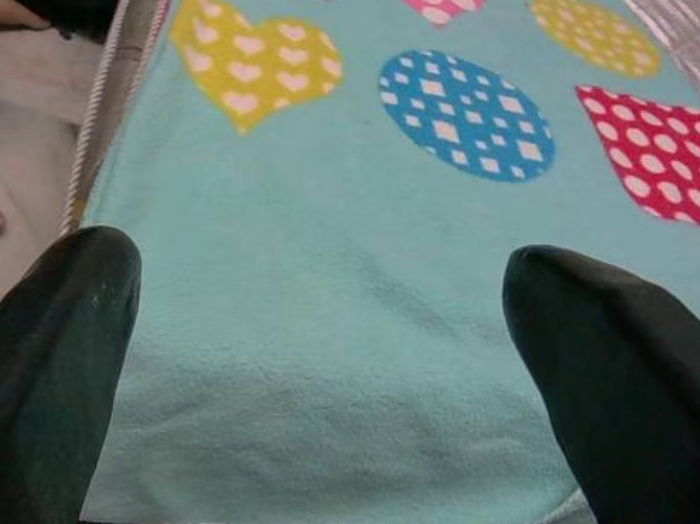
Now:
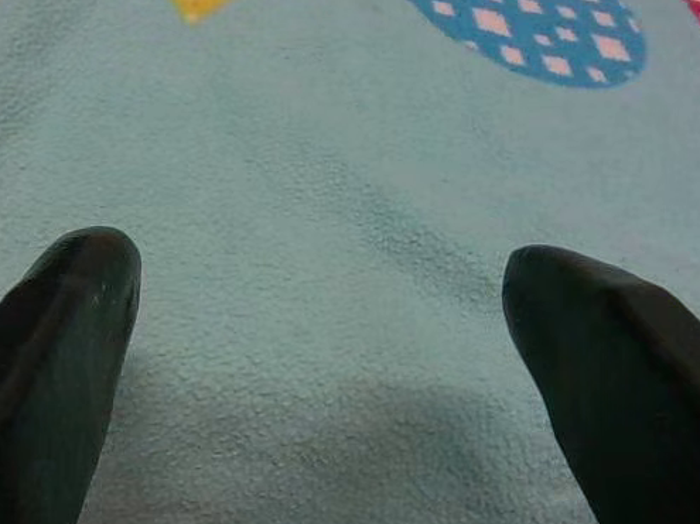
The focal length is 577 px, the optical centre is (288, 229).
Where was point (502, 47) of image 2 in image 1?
[453, 151]
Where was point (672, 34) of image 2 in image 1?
[575, 139]
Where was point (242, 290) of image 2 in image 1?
[290, 317]
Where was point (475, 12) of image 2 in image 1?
[435, 123]
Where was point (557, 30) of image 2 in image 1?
[492, 137]
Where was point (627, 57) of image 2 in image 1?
[540, 157]
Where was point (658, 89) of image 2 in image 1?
[560, 183]
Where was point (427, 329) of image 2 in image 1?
[399, 343]
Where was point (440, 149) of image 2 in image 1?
[408, 227]
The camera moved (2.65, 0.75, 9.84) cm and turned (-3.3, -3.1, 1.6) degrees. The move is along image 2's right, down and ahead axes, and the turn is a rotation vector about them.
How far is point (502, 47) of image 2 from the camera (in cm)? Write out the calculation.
In image 1: (453, 151)
Lens distortion: small
With the camera's turn undone = (453, 151) rotated by (3.3, 3.1, -1.6) degrees = (486, 110)
Shift in y = 110 - 47 = 63 px
Pixels from centre = 110 - 229 = -119 px
Depth = (focal length * move down - pixels from centre * move ahead) / shift = (577 * 0.75 - (-119) * 9.84) / 63 = (432.75 - (-1170.96)) / 63 = 1603.71 / 63 = 25.5 cm
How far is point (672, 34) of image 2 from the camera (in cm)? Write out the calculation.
In image 1: (575, 139)
Lens distortion: small
With the camera's turn undone = (575, 139) rotated by (3.3, 3.1, -1.6) degrees = (615, 93)
Shift in y = 93 - 34 = 59 px
Pixels from centre = 93 - 229 = -136 px
Depth = (focal length * move down - pixels from centre * move ahead) / shift = (577 * 0.75 - (-136) * 9.84) / 59 = (432.75 - (-1338.24)) / 59 = 1770.99 / 59 = 30.0 cm
